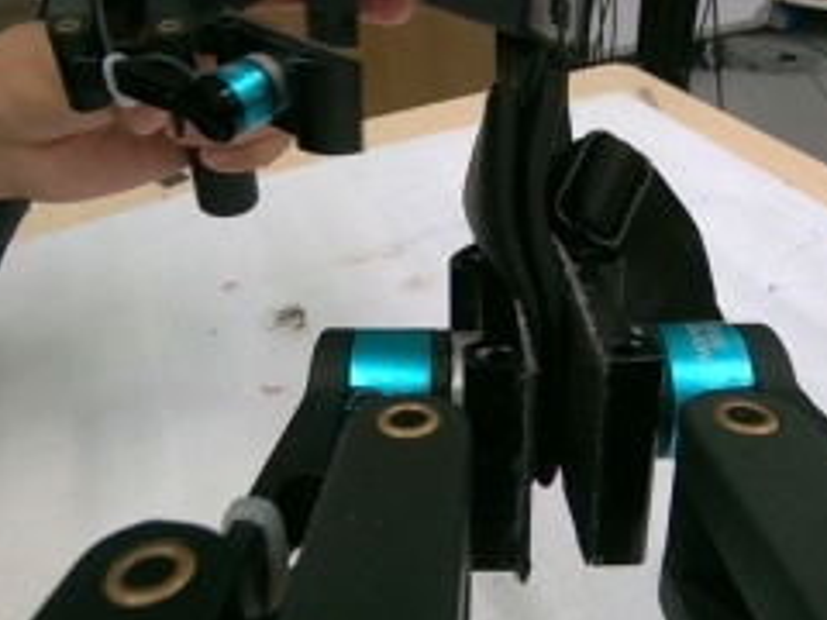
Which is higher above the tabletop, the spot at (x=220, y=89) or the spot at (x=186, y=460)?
The spot at (x=220, y=89)
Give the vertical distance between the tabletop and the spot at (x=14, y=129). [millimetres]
162 mm
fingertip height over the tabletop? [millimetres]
181 mm
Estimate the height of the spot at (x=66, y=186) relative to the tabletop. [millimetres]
135 mm
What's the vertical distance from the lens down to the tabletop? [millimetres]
251 mm
